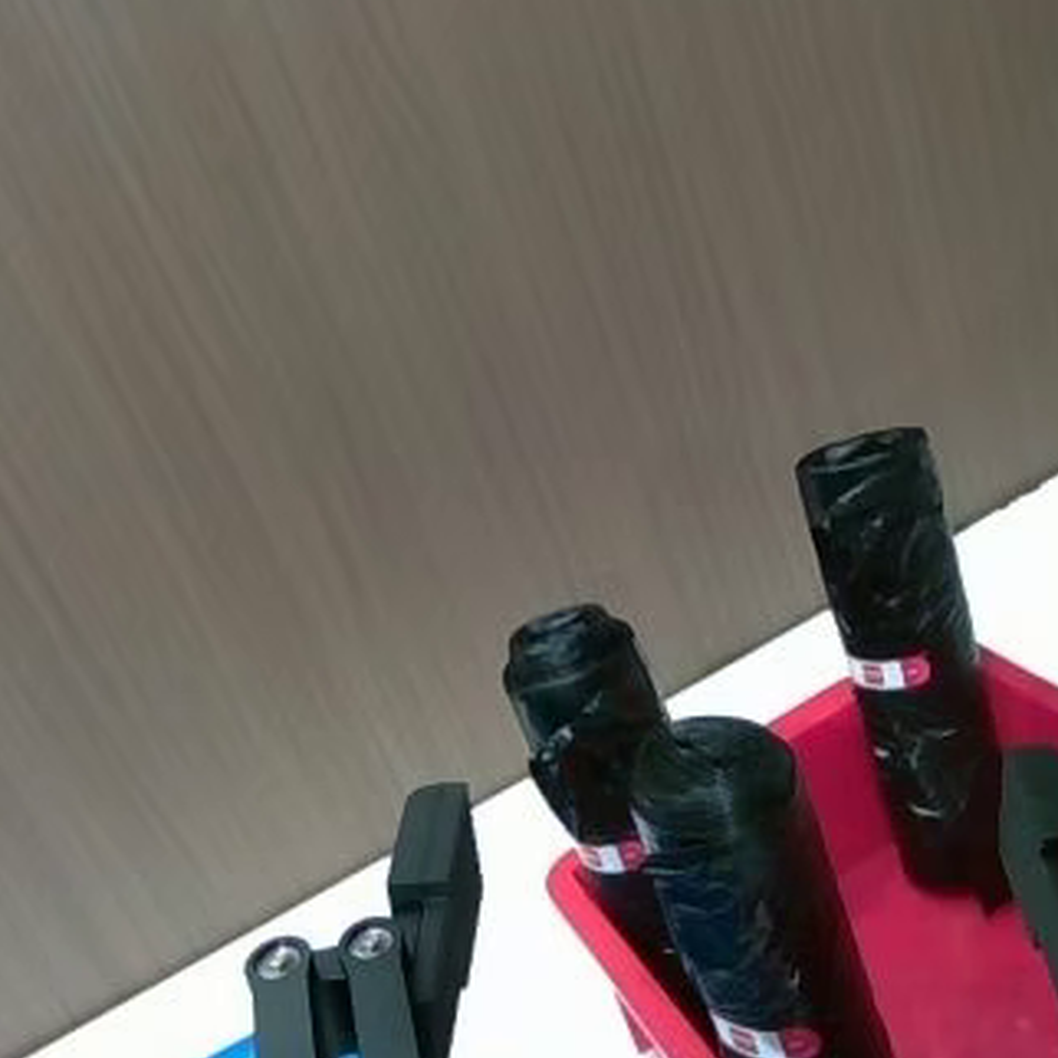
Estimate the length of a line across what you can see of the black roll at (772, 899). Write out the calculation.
Physical size ≈ 4.0 cm
Edges: (672, 932), (831, 880)
Size in pixels = √((831 - 672)² + (932 - 880)²) = 167 px
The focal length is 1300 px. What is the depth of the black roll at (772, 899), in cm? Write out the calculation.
Distance = focal length × physical size / size in pixels = 1300 × 4.0 / 167 = 31.1 cm
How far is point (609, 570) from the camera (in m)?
0.611
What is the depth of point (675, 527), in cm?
62.3
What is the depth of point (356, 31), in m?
0.516
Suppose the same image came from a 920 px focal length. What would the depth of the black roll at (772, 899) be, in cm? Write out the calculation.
Distance = focal length × physical size / size in pixels = 920 × 4.0 / 167 = 22.0 cm
